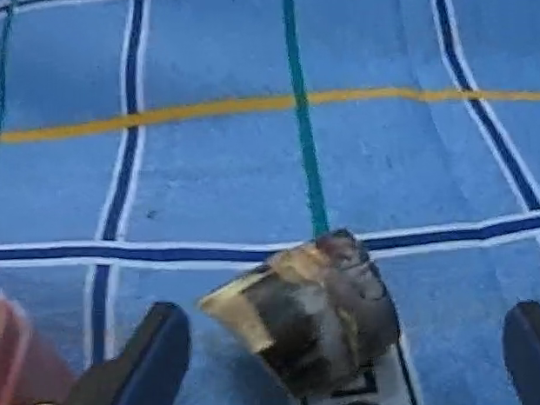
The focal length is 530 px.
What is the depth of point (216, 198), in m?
0.198
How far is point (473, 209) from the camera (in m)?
0.192
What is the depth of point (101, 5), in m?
0.247
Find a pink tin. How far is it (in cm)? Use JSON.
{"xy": [0, 327], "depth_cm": 10.4}
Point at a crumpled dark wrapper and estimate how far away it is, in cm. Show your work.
Position in the image: (313, 327)
Edges: (254, 354), (381, 276)
Size in pixels = √((381 - 254)² + (354 - 276)²) = 149 px
Physical size ≈ 3.7 cm
Distance = focal length × physical size / size in pixels = 530 × 3.7 / 149 = 13.2 cm
